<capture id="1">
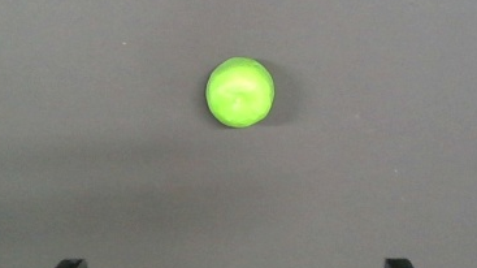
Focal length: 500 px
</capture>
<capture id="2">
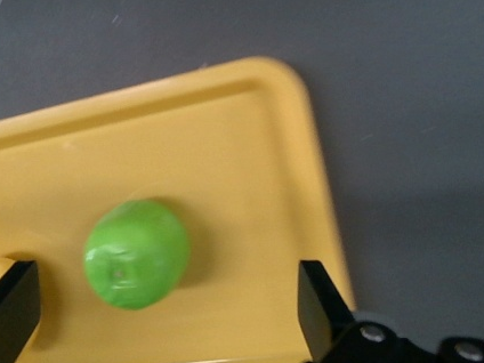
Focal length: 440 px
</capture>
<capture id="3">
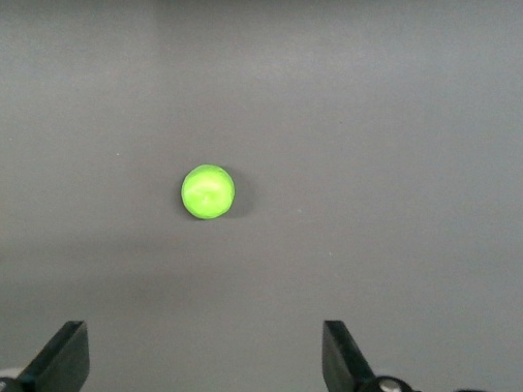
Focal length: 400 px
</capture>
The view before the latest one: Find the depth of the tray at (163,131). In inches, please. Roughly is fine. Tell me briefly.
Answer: Close to 14 in.
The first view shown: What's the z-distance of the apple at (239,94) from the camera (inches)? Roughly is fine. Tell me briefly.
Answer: I'd estimate 21 in.
